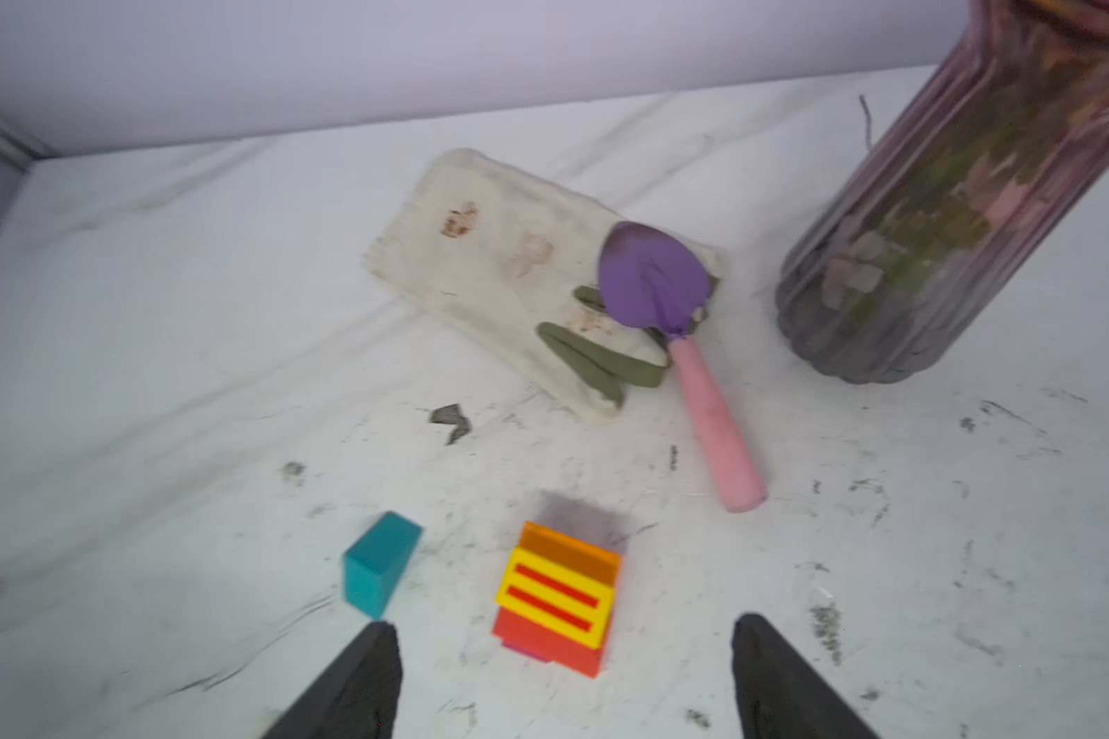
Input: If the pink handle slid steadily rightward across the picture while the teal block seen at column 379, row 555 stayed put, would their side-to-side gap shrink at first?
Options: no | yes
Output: no
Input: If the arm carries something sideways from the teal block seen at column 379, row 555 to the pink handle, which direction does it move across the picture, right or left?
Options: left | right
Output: right
